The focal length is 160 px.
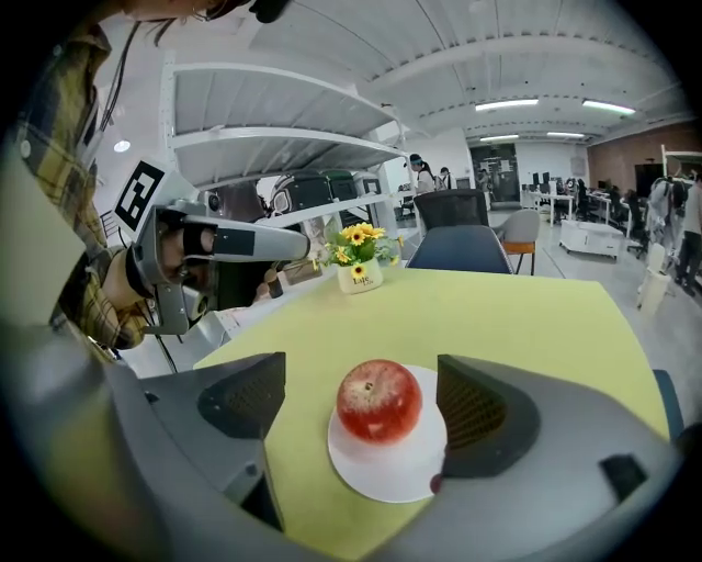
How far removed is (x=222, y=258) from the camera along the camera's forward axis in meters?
0.11

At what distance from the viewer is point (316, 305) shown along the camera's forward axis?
1.426ft

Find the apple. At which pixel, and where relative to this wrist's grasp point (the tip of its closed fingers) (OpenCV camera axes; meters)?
(378, 401), offset (0.025, 0.047, 0.006)

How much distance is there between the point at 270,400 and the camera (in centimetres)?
6.9

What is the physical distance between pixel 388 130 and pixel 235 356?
16.476 ft

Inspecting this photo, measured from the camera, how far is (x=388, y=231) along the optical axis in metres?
2.13

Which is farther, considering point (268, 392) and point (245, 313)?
point (245, 313)

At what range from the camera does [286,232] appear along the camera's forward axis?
132 millimetres

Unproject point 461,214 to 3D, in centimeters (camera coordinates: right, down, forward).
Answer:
(63.5, -36.7, 86.9)

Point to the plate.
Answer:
[389, 467]

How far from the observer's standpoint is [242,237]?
113 mm

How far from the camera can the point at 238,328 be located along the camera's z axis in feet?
1.90

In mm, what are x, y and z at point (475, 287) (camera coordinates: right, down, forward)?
(272, 26, 329)

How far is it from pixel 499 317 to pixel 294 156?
136.1cm

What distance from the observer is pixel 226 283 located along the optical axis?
0.15 m

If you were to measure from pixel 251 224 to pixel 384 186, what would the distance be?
87.20 inches

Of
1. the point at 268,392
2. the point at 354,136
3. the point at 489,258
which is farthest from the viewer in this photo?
the point at 354,136

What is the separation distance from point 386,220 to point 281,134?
174.1cm

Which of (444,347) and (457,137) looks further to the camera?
(457,137)
